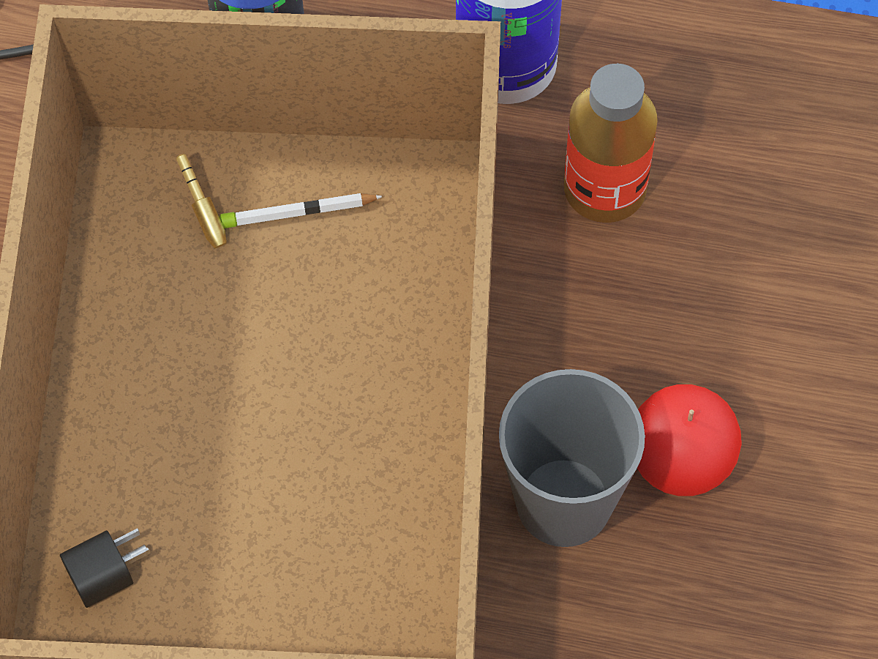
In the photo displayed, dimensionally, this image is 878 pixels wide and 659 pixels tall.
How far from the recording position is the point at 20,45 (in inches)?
54.61

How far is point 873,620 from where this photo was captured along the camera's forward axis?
4.001ft

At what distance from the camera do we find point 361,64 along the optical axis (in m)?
1.281

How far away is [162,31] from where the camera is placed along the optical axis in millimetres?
1261

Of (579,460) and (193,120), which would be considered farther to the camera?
(193,120)

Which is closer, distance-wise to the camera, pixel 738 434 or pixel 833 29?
pixel 738 434

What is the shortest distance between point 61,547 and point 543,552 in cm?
26.8

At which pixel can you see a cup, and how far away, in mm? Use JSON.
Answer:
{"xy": [569, 453], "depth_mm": 1251}

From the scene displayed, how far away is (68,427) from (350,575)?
0.608 ft

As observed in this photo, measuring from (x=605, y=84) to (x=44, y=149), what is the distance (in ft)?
1.034

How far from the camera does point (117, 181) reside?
134.1 centimetres

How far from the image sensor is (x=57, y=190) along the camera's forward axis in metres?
1.286

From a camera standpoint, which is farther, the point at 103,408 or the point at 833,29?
the point at 833,29

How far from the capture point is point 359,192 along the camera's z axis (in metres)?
1.336

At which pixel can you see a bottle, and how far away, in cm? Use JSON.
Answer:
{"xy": [610, 146], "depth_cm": 125.6}

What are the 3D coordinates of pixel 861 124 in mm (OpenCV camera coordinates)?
(258, -125, 1358)

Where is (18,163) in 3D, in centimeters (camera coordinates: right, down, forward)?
(-22.8, -9.0, 121.1)

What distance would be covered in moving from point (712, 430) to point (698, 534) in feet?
0.221

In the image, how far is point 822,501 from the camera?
1.250m
